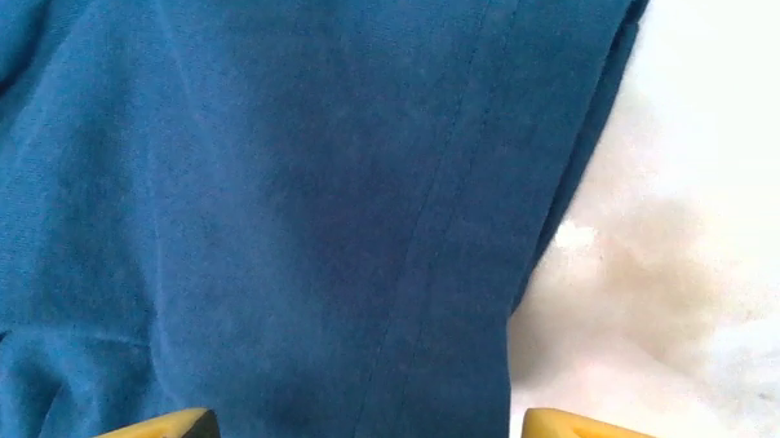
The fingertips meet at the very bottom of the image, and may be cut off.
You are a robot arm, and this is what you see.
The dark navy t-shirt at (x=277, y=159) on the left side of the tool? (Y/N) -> Y.
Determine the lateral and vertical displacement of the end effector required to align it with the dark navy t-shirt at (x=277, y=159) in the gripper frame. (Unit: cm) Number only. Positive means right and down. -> [-2.1, -3.9]
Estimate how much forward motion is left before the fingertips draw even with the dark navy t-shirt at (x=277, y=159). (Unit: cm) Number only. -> 4.3
